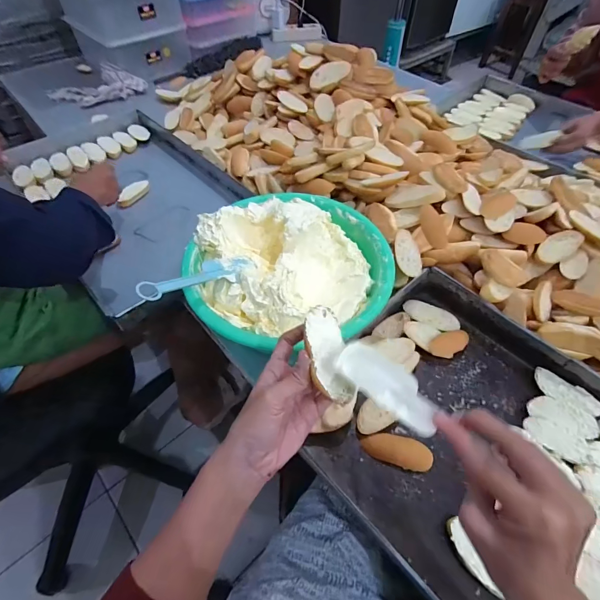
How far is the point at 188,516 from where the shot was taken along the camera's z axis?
11.85 inches

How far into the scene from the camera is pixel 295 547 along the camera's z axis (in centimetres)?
44.5

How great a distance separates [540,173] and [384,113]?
1.308 ft

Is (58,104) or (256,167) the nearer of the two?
(256,167)

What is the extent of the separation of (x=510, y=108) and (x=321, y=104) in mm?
615

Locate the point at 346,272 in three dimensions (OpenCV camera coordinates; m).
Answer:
(0.074, -0.043, 0.554)

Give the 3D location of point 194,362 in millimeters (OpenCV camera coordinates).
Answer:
(-267, 158, 877)

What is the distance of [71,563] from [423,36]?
2945 millimetres

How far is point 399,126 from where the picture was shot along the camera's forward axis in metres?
0.779

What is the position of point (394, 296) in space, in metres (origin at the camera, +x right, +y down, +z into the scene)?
(0.149, -0.005, 0.546)

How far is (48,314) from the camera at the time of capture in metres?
0.584

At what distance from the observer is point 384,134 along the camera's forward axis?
75.7 centimetres

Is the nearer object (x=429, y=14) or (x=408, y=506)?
(x=408, y=506)

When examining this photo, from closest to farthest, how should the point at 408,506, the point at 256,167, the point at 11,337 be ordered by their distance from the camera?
the point at 408,506 < the point at 11,337 < the point at 256,167

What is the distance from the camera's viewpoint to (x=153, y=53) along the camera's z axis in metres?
1.094

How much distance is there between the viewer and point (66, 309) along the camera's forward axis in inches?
23.90

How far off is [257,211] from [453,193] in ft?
1.091

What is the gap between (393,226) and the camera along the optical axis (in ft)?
1.884

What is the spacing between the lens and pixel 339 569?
1.330 ft

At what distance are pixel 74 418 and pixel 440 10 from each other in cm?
277.7

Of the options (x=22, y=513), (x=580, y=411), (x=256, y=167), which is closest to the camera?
(x=580, y=411)

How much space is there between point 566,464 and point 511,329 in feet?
0.603

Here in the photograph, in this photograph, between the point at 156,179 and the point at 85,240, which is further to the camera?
the point at 156,179
